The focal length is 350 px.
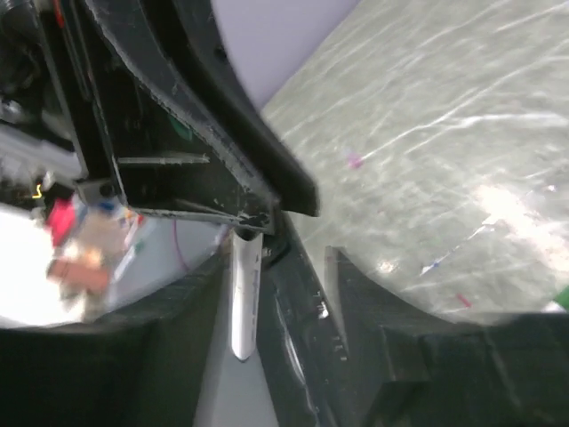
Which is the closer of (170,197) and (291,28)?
(170,197)

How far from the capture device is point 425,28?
20.12 inches

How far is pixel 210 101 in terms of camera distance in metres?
0.131

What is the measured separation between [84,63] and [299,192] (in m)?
0.100

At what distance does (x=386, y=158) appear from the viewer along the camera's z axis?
1.509 feet

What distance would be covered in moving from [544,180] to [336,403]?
30.2 cm

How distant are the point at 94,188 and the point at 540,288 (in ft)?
1.105

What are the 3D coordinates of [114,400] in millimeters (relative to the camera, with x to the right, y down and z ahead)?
(-30, 32, 58)

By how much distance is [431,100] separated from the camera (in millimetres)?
449

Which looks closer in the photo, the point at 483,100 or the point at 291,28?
the point at 483,100

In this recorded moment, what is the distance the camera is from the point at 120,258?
89.7 cm

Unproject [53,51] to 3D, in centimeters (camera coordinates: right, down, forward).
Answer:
(-9.6, -6.5, 13.9)

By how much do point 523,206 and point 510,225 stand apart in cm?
2.1

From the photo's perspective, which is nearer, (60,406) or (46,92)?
(60,406)

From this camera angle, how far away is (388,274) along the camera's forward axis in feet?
1.282

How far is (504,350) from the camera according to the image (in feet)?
0.105

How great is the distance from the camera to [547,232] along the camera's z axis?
0.305 meters
